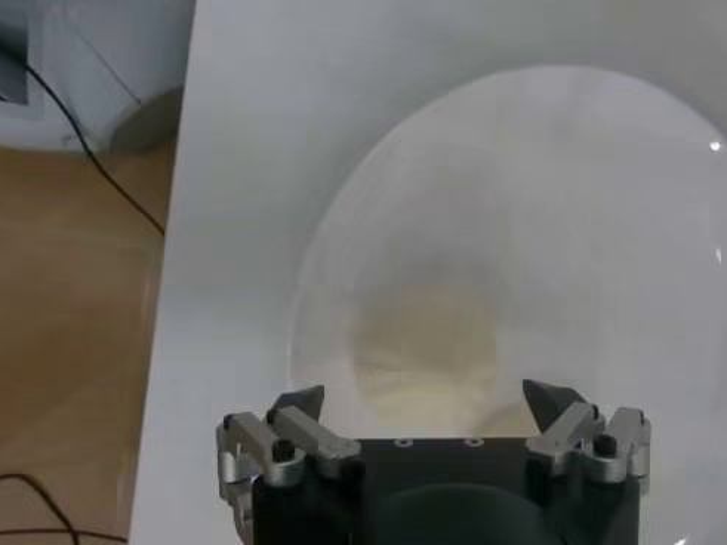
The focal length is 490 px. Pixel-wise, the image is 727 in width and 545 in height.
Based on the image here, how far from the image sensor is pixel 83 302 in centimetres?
94.7

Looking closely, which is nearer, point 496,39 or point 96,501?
point 496,39

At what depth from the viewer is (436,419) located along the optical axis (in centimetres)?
27.7

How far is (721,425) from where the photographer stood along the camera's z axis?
305 millimetres

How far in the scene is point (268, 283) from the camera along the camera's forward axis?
10.59 inches

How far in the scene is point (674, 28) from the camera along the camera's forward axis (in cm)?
28.6

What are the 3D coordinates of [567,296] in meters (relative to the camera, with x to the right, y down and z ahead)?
(0.124, 0.015, 0.285)

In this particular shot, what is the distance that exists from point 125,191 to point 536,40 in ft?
2.785

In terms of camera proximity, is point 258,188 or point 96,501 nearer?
point 258,188

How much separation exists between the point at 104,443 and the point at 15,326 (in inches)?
10.63

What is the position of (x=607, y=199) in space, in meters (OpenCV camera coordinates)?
(0.146, -0.044, 0.280)

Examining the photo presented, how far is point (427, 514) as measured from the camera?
0.126 meters

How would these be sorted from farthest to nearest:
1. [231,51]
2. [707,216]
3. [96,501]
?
[96,501], [707,216], [231,51]

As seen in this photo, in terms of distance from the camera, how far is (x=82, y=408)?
3.164 ft

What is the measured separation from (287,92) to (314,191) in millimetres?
53

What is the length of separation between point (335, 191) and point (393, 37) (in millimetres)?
90

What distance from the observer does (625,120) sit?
266mm

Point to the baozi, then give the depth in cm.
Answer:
(427, 356), 27.4 cm
